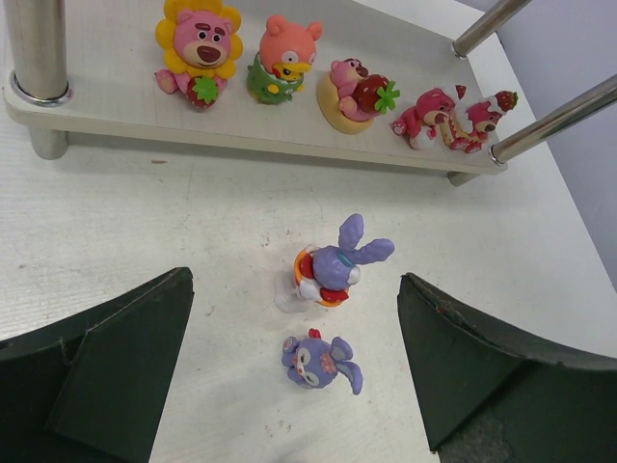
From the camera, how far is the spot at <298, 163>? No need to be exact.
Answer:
The spot at <298, 163> lies at roughly 38 centimeters from the camera.
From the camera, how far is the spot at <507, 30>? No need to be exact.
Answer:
The spot at <507, 30> lies at roughly 81 centimeters from the camera.
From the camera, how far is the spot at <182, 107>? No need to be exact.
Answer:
The spot at <182, 107> lies at roughly 26 centimeters from the camera.
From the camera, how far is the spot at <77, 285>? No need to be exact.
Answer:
The spot at <77, 285> lies at roughly 25 centimeters from the camera.
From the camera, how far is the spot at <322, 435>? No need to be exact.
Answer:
The spot at <322, 435> lies at roughly 30 centimeters from the camera.
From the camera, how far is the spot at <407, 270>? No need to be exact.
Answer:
The spot at <407, 270> lies at roughly 41 centimeters from the camera.
